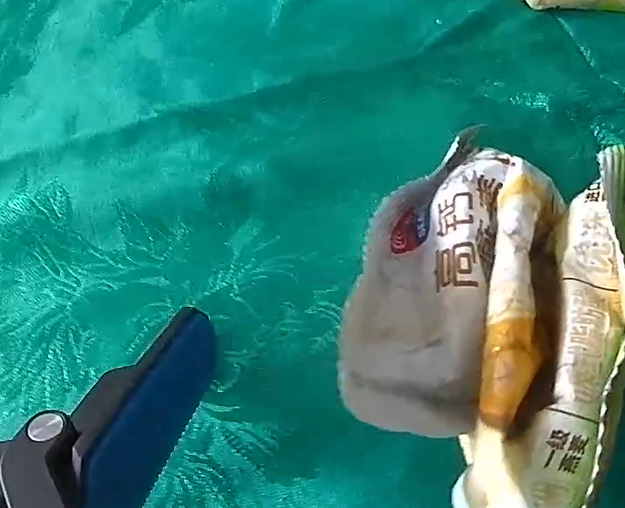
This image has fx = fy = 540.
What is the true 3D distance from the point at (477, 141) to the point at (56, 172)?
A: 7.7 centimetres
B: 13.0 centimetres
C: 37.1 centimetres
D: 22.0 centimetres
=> B
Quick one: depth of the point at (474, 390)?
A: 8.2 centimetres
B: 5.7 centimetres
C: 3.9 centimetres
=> A
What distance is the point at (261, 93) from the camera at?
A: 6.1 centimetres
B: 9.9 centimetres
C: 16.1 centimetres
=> C
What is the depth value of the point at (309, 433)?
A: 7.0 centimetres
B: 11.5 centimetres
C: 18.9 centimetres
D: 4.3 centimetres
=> B
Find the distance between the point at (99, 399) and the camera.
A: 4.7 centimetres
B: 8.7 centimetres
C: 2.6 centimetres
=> B
